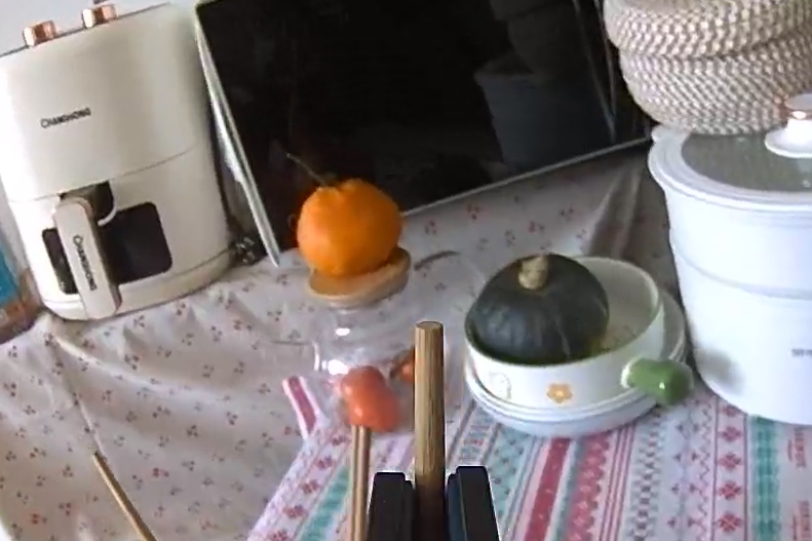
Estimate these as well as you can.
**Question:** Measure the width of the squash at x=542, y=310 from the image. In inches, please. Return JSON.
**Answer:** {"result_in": 4.1}

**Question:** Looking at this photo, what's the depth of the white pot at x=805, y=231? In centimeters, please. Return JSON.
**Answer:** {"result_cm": 40.4}

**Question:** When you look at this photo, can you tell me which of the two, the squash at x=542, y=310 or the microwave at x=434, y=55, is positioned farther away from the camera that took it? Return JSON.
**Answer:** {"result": "microwave"}

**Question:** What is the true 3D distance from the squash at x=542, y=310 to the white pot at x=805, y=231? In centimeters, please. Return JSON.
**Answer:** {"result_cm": 19.9}

